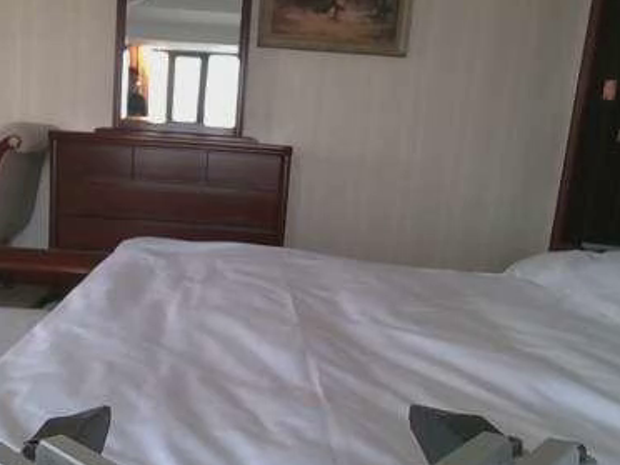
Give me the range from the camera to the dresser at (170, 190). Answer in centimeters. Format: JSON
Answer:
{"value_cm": 312.1}
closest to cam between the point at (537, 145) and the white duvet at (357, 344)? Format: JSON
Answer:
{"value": "white duvet at (357, 344)"}
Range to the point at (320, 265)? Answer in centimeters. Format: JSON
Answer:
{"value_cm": 155.6}
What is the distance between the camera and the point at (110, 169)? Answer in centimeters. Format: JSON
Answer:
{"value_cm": 306.7}
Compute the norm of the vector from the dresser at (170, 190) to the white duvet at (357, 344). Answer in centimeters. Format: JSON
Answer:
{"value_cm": 225.0}
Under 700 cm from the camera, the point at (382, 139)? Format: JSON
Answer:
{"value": true}
